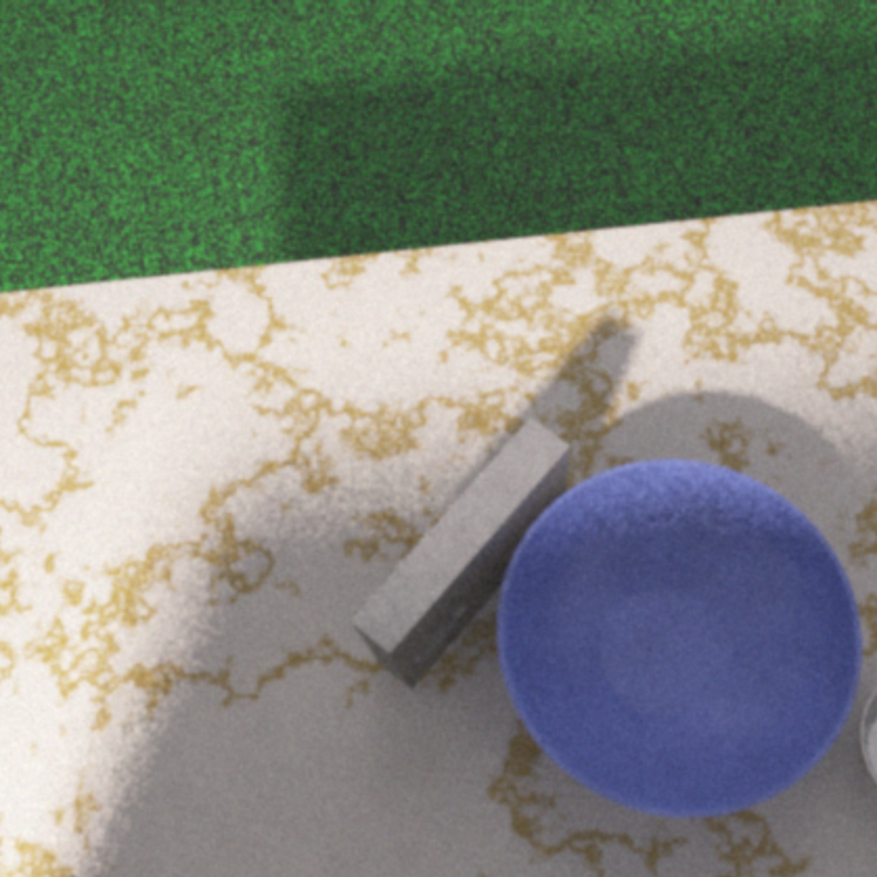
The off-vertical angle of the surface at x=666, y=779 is 46°.
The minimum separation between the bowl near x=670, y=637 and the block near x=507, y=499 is 5 millimetres.
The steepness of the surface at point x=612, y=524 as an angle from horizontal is 45°.
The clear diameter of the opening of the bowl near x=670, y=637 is 219 millimetres.
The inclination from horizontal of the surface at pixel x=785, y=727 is 46°.
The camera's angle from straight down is 25°.
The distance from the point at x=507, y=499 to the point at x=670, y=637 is 169 millimetres.
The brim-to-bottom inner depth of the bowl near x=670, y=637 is 71 millimetres.
